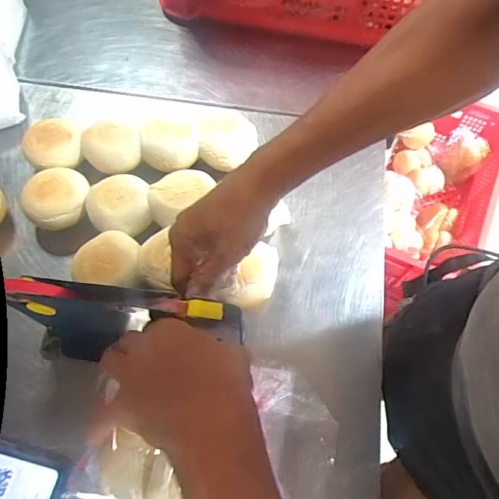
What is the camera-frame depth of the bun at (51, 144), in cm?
55.0
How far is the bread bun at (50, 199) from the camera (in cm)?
51.5
